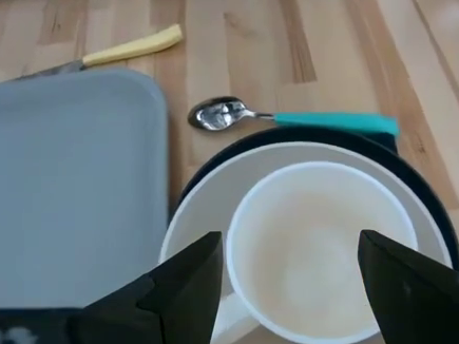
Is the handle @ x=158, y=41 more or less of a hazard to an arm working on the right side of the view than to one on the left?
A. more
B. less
B
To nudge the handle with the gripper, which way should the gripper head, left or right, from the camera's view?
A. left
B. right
A
